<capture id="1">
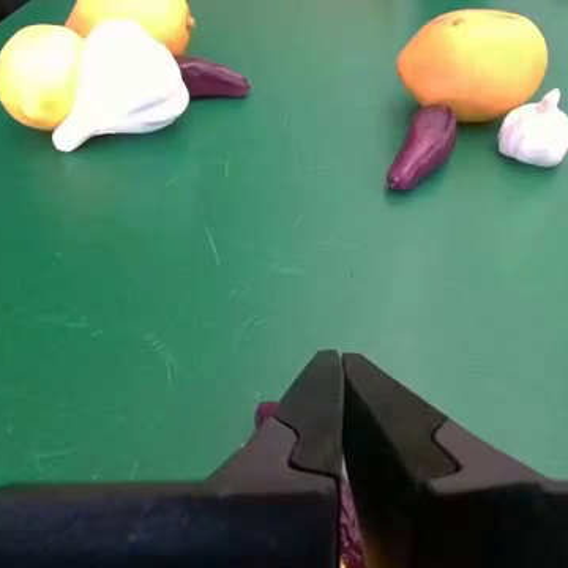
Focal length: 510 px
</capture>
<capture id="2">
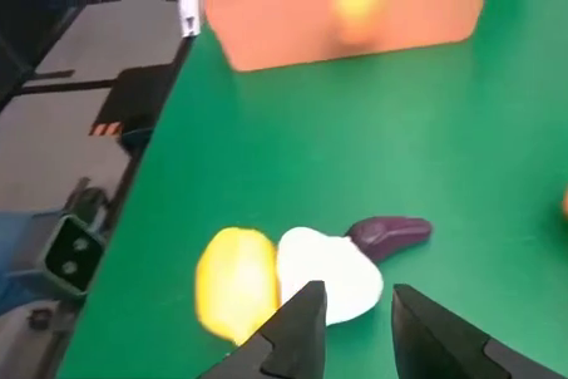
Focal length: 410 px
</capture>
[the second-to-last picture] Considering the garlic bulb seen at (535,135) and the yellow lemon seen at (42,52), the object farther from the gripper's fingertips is the yellow lemon.
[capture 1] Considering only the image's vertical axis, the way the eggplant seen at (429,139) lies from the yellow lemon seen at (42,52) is down.
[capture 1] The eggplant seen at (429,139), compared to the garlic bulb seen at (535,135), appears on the left side in the image.
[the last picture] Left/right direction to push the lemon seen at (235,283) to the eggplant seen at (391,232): right.
